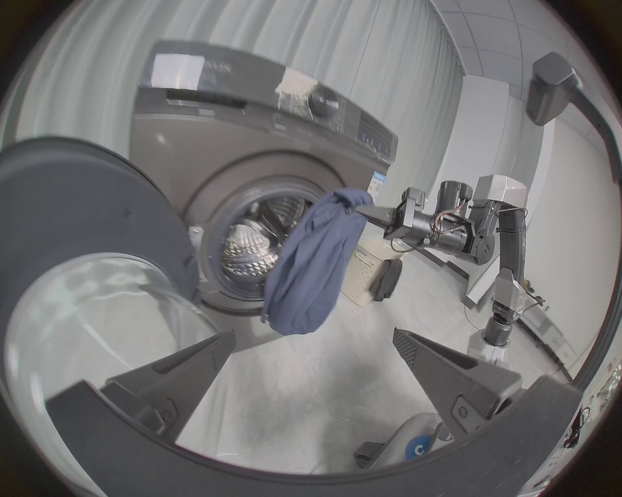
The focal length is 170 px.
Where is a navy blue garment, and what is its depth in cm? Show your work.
Location: (303, 283)
Endpoints: (282, 247), (345, 271)
Span in pixels = √((345 − 282)² + (271 − 247)²) = 67 px
True span ≈ 12.0 cm
Depth = focal length × true span / span in pixels = 170 × 12.0 / 67 = 30.4 cm
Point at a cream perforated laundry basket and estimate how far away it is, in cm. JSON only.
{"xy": [368, 258], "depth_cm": 86.1}
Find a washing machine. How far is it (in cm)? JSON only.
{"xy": [240, 138], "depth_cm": 22.3}
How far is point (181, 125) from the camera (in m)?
0.165
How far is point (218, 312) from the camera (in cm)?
38.7
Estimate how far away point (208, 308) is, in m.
0.360
